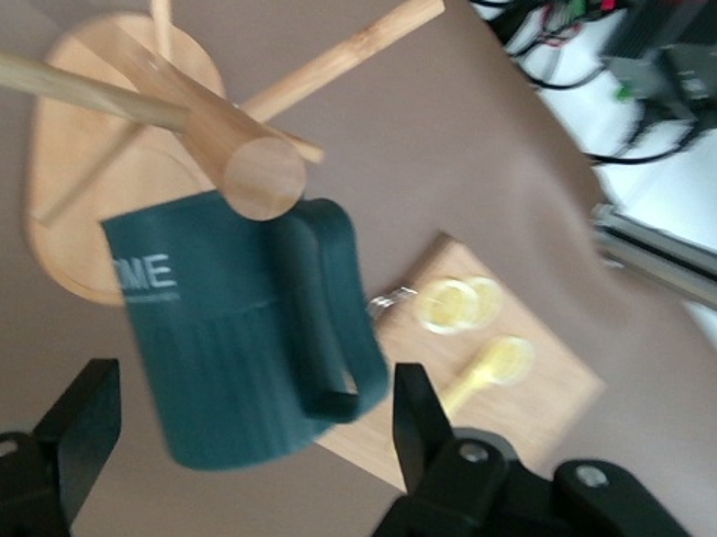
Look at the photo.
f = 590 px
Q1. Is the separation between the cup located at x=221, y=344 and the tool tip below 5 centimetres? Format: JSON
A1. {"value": true}

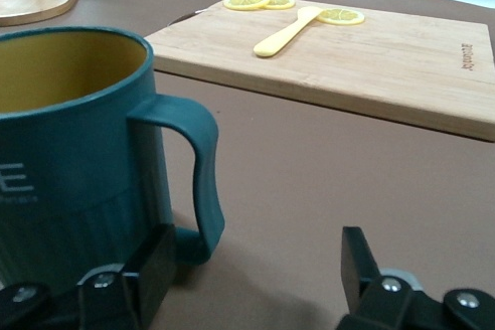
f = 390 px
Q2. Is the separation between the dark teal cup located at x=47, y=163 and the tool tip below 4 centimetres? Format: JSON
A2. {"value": false}

